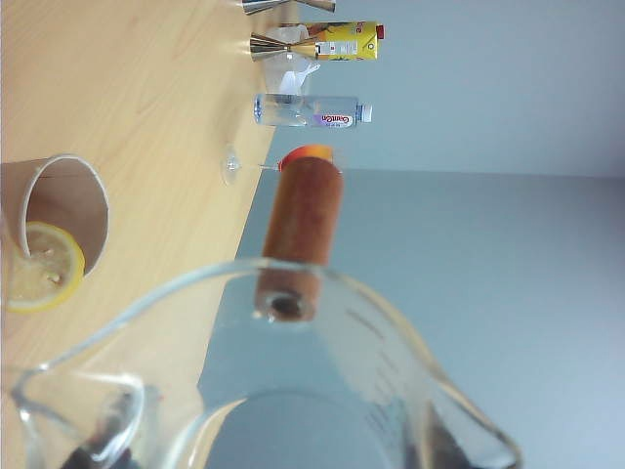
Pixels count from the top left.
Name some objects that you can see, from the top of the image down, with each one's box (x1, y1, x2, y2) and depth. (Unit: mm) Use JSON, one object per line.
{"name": "yellow juice carton", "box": [302, 21, 384, 61], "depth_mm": 1043}
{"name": "white plastic bag", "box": [263, 24, 320, 95], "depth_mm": 955}
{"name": "metal jigger", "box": [250, 33, 317, 62], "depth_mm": 873}
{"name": "clear plastic water bottle", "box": [254, 94, 372, 129], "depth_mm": 880}
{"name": "paper cup", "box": [1, 154, 108, 275], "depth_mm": 290}
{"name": "lemon slice", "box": [8, 222, 85, 313], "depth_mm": 241}

